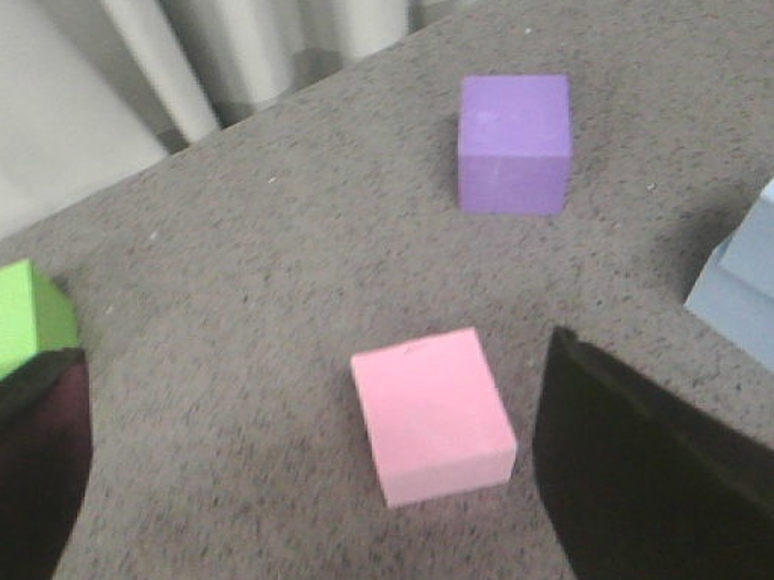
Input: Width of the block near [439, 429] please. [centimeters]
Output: 6.1 centimeters.
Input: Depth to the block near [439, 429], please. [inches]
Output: 13.0 inches.
